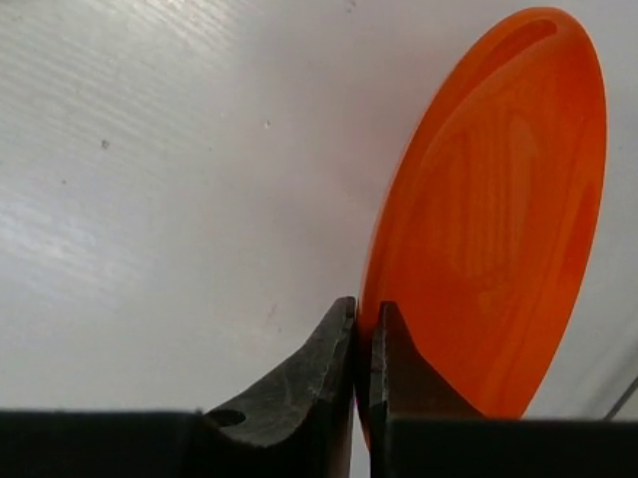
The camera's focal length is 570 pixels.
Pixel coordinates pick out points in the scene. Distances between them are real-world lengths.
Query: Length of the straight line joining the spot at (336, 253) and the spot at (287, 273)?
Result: 24 mm
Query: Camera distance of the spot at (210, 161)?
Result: 240 mm
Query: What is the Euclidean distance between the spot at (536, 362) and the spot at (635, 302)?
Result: 111 mm
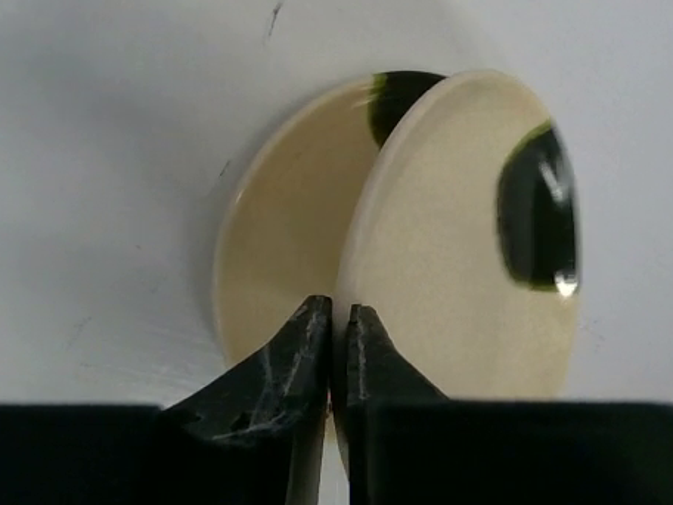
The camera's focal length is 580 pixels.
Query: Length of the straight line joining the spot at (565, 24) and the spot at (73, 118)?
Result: 205 mm
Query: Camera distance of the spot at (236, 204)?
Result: 198 mm
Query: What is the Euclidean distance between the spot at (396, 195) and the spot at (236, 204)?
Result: 54 mm
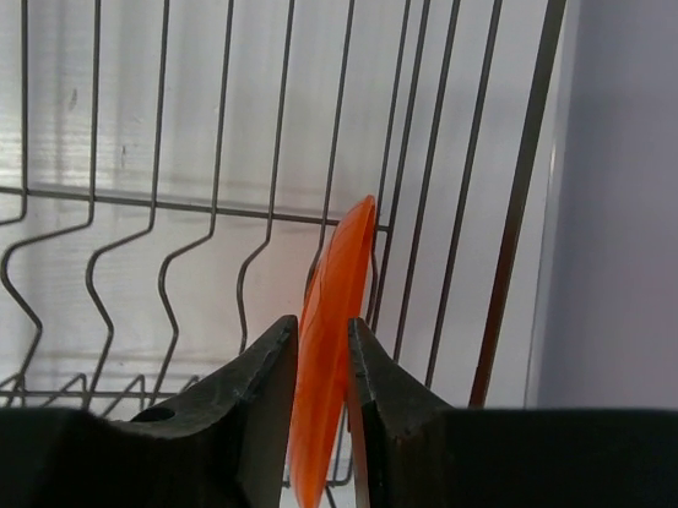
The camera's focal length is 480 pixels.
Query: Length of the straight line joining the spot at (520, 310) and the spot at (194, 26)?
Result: 271 mm
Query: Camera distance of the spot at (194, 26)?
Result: 253 mm
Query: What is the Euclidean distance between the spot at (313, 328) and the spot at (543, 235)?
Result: 225 mm
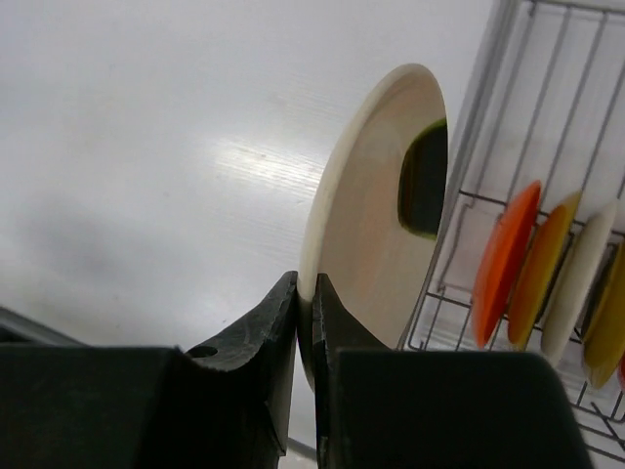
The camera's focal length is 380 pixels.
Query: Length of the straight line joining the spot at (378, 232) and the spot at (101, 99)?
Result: 474 mm
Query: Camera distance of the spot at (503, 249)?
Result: 273 mm
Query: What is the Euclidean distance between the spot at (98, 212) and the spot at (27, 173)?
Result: 133 mm
